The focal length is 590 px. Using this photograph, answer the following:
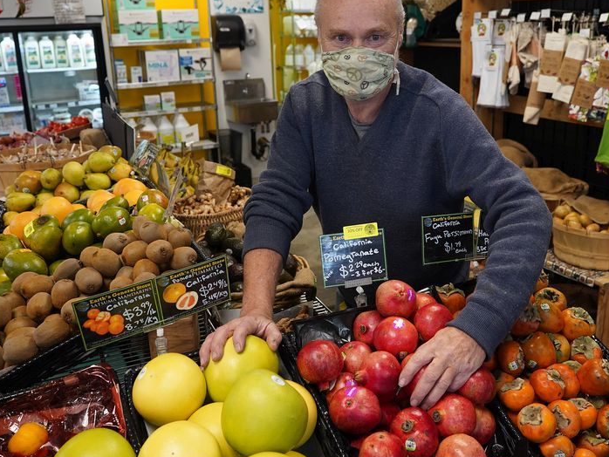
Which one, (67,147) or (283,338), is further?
(67,147)

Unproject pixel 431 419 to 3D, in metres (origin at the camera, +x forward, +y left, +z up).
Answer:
(1.15, -0.24, -0.36)

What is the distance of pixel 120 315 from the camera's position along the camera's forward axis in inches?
54.5

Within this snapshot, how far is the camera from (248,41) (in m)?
7.09

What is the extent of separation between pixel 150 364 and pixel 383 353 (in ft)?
1.53

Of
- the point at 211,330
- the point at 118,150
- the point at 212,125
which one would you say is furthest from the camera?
the point at 212,125

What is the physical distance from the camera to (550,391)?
1210mm

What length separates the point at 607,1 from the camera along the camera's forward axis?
3526mm

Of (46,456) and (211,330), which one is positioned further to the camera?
(211,330)

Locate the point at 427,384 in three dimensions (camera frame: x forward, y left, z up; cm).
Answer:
(116, -24, -30)

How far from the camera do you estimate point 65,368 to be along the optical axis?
62.1 inches

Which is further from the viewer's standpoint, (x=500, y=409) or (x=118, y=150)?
(x=118, y=150)

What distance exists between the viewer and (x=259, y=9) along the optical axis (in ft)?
23.4

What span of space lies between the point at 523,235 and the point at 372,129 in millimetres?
609

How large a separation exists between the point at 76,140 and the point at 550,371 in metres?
3.59

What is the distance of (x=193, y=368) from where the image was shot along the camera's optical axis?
46.6 inches

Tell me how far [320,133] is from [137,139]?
2138mm

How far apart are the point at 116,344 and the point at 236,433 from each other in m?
0.73

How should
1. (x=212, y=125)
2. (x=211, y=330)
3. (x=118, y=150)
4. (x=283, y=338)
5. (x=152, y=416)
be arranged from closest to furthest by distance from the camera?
(x=152, y=416) < (x=283, y=338) < (x=211, y=330) < (x=118, y=150) < (x=212, y=125)

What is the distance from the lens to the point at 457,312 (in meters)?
1.37

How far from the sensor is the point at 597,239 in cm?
321

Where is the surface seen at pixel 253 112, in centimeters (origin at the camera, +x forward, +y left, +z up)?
(705, 62, 140)

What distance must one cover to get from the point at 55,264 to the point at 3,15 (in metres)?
4.57
